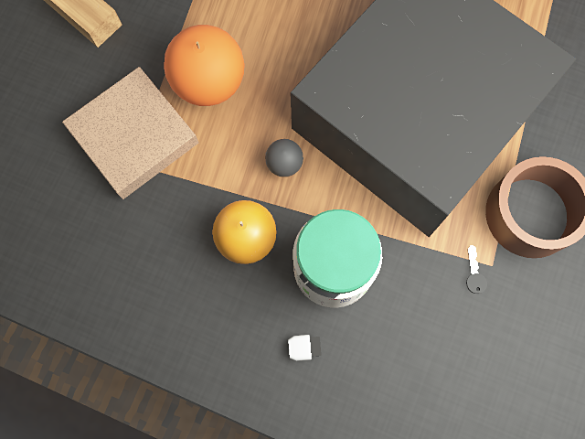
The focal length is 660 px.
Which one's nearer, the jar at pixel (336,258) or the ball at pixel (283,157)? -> jar
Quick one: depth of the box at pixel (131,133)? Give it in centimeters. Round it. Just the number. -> 69
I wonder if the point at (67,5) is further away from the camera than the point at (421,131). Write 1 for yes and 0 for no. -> 1
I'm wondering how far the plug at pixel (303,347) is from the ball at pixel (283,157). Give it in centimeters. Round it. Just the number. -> 19
